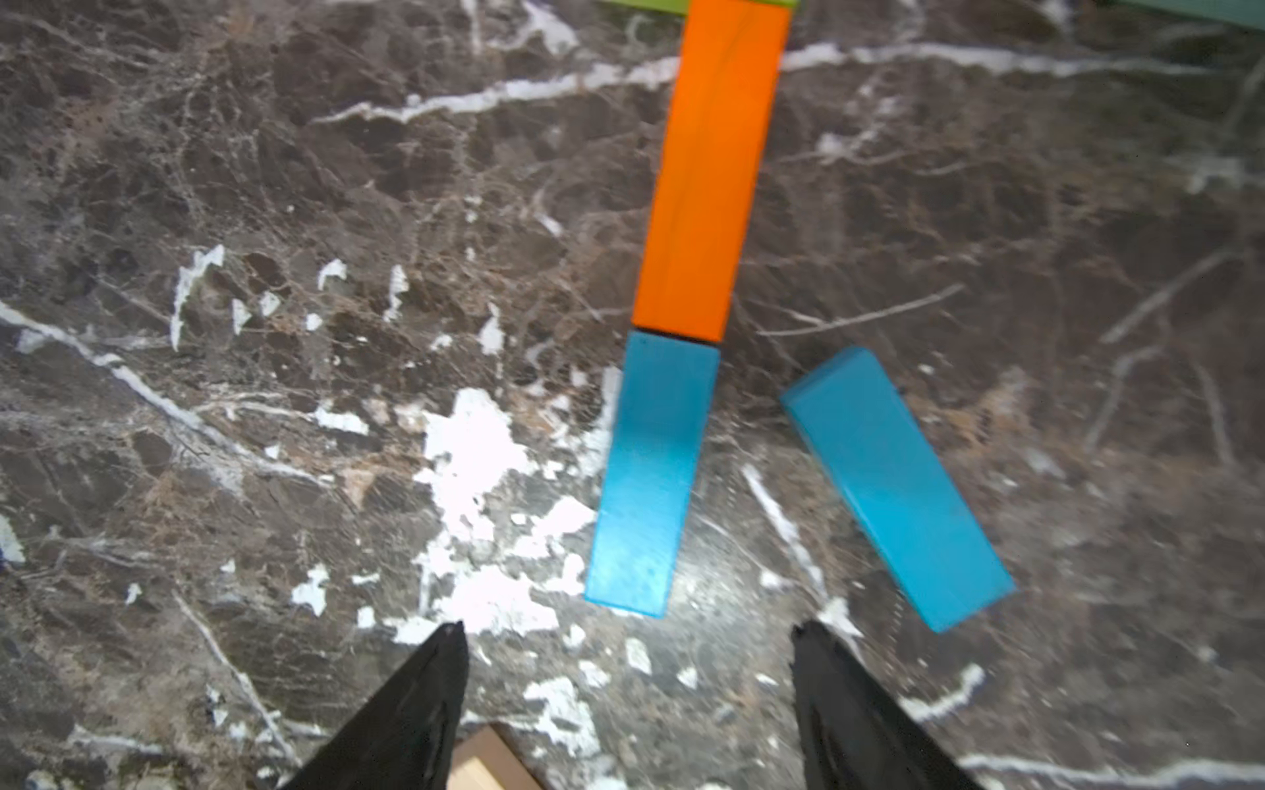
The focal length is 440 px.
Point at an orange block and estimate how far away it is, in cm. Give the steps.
Location: (735, 31)
Edge pixels: (662, 156), (756, 176)
Size in the image = √((756 − 662)² + (176 − 156)²) = 96 px
Real size ≈ 2.8 cm
Distance = focal length × real size ÷ size in the image = 440 × 2.8 ÷ 96 = 12.8 cm
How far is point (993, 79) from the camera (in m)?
0.14
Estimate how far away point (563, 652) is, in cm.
17.5
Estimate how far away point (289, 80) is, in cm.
15.0
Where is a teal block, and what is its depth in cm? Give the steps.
Location: (669, 368)
Edge pixels: (622, 608), (676, 339)
Size in the image = √((676 − 622)² + (608 − 339)²) = 274 px
Real size ≈ 8.8 cm
Distance = focal length × real size ÷ size in the image = 440 × 8.8 ÷ 274 = 14.1 cm
